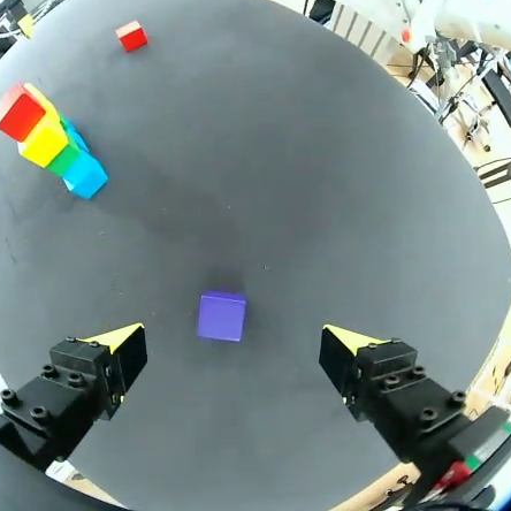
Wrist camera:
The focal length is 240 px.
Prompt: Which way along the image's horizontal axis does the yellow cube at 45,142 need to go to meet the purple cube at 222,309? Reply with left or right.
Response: right

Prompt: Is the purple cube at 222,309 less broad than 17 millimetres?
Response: no

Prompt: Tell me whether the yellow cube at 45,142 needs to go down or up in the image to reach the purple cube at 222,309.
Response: down

